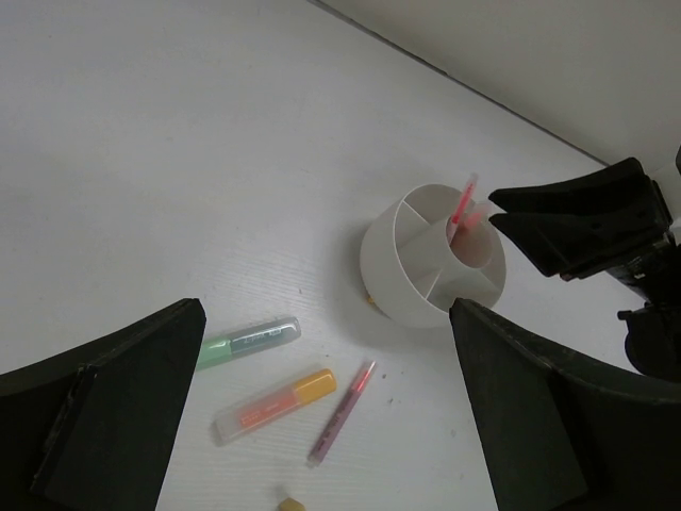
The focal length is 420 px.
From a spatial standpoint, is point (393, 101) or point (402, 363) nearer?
point (402, 363)

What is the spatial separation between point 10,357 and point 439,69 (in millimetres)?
674

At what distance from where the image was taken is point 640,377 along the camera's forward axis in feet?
0.261

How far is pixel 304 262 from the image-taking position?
1.490ft

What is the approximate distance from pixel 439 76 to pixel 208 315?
1.724 ft

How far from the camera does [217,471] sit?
35.6 cm

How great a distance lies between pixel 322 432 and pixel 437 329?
0.189 m

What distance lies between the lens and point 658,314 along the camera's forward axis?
1.166 feet

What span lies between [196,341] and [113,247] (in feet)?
0.923

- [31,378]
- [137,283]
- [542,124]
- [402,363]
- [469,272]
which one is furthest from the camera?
[542,124]

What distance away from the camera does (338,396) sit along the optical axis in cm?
42.5

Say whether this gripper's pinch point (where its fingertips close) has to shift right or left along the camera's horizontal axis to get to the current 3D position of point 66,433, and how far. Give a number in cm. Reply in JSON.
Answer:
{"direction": "left", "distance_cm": 4.6}

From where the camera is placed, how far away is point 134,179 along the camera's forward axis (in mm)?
400

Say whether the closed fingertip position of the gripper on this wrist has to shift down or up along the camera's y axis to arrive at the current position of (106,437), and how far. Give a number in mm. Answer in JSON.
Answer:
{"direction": "down", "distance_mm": 22}

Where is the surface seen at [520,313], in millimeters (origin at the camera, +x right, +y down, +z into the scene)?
(247, 73, 579)

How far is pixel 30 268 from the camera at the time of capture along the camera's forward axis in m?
0.339

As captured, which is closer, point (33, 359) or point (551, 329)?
point (33, 359)

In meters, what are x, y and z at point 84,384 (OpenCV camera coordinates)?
(-0.051, 0.025, 0.082)

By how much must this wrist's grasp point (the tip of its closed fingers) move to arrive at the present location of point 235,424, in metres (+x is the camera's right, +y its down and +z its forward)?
(-0.089, 0.127, 0.214)

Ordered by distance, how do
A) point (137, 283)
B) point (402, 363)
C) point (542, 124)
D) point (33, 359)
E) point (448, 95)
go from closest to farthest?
point (33, 359)
point (137, 283)
point (402, 363)
point (448, 95)
point (542, 124)

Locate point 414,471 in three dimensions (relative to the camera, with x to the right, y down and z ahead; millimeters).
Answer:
(75, 221, 436)

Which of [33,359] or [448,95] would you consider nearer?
[33,359]

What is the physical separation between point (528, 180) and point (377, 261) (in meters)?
0.397

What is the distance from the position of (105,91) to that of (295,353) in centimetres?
32.5

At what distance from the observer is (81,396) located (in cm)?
8.1

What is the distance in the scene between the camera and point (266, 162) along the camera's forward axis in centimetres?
47.1

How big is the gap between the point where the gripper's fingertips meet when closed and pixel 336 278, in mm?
316
